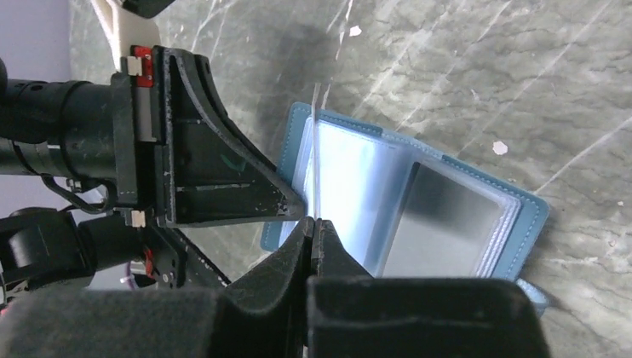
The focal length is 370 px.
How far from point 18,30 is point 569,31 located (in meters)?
0.669

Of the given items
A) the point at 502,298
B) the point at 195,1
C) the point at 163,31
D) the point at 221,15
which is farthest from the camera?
the point at 163,31

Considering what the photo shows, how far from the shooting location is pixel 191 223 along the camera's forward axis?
0.221 meters

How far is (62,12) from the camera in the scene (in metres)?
0.552

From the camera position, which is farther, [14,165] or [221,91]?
[221,91]

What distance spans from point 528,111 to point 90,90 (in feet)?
0.757

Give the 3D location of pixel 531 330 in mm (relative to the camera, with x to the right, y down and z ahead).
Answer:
(19, 13, 31)

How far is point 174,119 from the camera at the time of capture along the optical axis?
0.677ft

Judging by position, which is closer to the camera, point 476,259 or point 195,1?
point 476,259

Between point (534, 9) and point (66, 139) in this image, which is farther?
point (66, 139)

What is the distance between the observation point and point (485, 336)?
1.20 inches

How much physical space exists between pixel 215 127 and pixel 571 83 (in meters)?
0.179

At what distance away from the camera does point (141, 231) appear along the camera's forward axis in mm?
457

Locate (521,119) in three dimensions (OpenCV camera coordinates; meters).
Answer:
(0.099, -0.029, 0.174)

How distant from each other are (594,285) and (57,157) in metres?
0.280

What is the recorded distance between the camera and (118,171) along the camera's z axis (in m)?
0.199

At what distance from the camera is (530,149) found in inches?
6.81

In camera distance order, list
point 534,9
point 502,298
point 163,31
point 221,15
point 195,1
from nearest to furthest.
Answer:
point 502,298, point 534,9, point 221,15, point 195,1, point 163,31

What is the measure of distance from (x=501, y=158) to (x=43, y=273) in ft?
1.364

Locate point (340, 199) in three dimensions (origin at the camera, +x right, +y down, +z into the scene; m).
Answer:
(0.015, 0.012, 0.225)

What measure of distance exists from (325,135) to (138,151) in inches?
4.11

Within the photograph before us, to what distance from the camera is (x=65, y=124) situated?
8.00 inches

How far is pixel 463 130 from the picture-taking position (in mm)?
193
